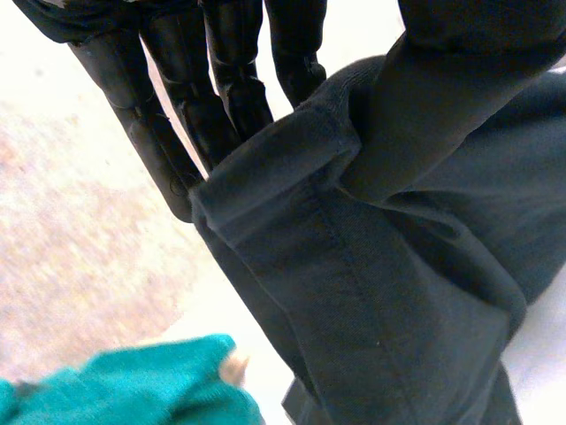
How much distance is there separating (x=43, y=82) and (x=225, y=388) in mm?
553

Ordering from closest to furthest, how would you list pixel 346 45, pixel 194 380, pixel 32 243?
pixel 194 380, pixel 32 243, pixel 346 45

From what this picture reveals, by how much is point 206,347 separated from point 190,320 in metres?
0.327

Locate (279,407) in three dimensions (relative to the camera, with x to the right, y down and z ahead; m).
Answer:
(-0.004, 0.198, 0.356)

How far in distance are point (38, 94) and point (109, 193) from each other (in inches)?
7.38

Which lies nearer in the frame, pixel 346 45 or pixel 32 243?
pixel 32 243

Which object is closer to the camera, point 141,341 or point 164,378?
point 164,378

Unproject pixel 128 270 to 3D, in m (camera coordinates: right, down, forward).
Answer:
(-0.284, 0.101, 0.633)

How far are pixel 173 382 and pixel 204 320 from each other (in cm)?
32.3

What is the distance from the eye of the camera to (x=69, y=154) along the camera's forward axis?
579mm

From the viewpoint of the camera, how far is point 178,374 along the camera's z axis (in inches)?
12.49

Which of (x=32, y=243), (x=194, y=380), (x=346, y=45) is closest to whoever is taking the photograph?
(x=194, y=380)

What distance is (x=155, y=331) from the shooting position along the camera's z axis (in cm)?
66.0

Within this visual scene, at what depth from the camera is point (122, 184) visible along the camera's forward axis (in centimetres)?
61.9

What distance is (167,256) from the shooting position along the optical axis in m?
0.663

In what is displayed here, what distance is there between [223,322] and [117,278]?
0.710 ft

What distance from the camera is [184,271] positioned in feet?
2.230

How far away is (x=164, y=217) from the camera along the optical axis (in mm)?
656

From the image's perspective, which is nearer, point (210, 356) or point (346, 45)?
point (210, 356)

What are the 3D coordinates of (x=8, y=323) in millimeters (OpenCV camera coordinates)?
(-444, 174, 554)

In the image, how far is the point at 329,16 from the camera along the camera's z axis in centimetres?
79.9

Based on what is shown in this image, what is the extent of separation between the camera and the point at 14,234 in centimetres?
55.1

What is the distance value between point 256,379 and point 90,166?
0.449 m
